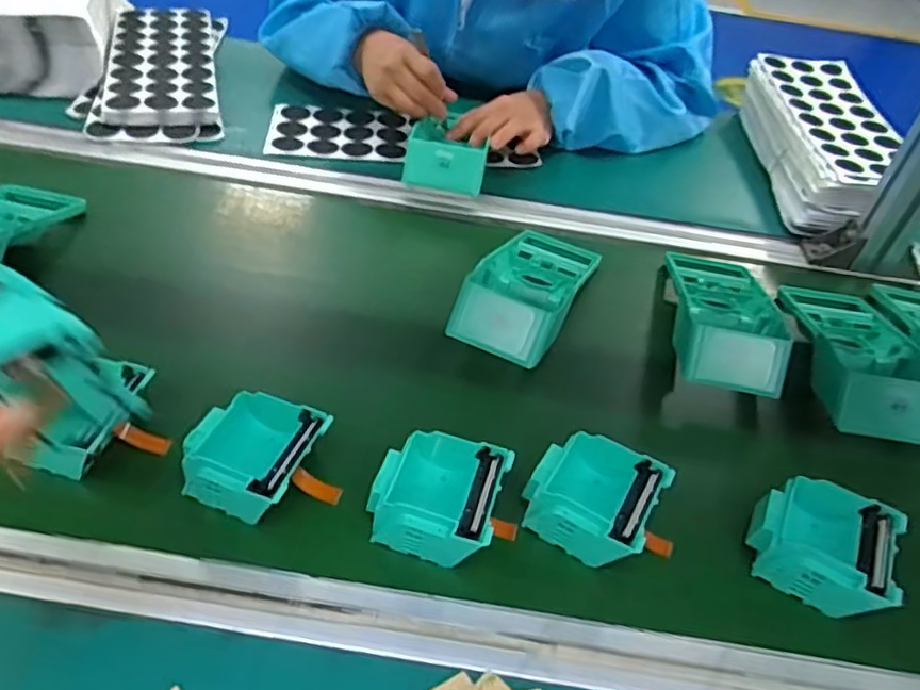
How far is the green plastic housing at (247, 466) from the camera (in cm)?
45.2
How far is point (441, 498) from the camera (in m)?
0.427
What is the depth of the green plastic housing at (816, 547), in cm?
44.9
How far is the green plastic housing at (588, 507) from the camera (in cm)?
45.8
